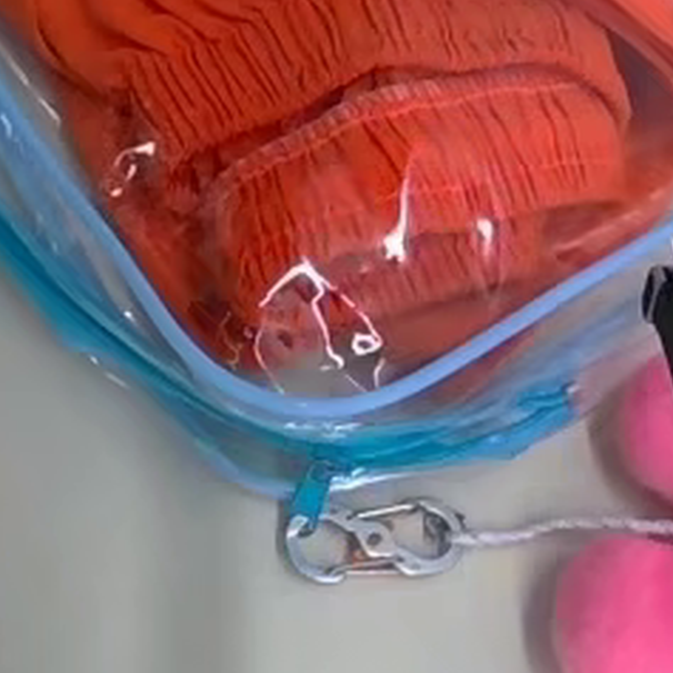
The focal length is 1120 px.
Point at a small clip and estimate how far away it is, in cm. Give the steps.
Position in the image: (410, 538)
Edge pixels: (285, 548), (463, 533)
Size in pixels = √((463 - 285)² + (548 - 533)²) = 179 px
Actual size ≈ 3.5 cm
Depth = focal length × actual size / size in pixels = 1120 × 3.5 / 179 = 21.9 cm
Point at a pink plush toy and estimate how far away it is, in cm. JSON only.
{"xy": [657, 648], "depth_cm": 19.2}
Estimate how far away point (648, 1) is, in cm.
25.2
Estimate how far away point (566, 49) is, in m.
0.241
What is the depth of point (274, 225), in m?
0.218
